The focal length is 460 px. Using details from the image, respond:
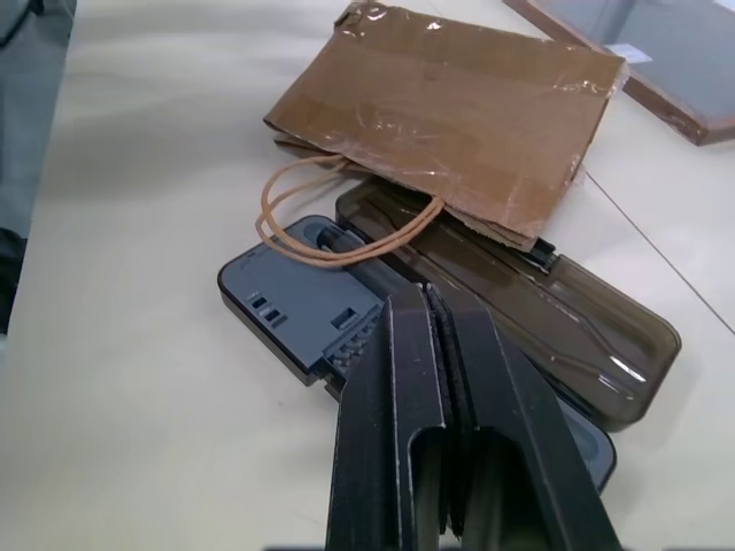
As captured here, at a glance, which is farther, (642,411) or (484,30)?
(484,30)

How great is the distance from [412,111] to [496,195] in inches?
3.37

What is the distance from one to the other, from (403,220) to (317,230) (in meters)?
0.056

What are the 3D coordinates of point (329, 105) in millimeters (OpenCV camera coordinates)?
(-24, -123, 326)

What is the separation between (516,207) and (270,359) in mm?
173

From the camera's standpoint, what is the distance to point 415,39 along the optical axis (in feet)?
1.064

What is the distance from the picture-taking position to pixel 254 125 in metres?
0.356

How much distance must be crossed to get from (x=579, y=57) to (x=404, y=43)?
0.119 metres

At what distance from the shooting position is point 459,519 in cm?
6.5

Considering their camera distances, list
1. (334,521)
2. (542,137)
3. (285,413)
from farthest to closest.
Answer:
1. (542,137)
2. (285,413)
3. (334,521)

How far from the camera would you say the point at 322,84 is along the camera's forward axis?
13.04 inches

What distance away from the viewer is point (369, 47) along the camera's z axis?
1.105 ft

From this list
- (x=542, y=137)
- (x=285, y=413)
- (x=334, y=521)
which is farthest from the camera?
(x=542, y=137)

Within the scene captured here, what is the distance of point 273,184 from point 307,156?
0.126 ft

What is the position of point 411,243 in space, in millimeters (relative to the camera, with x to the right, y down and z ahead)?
(30, -20, 276)

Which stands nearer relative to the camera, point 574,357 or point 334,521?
point 334,521

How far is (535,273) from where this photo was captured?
0.898ft

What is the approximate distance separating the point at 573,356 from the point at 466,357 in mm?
198

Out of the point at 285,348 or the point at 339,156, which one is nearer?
the point at 285,348

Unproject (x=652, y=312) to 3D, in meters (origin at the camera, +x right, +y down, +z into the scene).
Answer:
(0.170, 0.021, 0.262)

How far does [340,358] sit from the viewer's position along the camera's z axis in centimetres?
21.5

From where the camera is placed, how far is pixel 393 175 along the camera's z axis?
0.965ft

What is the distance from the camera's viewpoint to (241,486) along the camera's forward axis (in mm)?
189
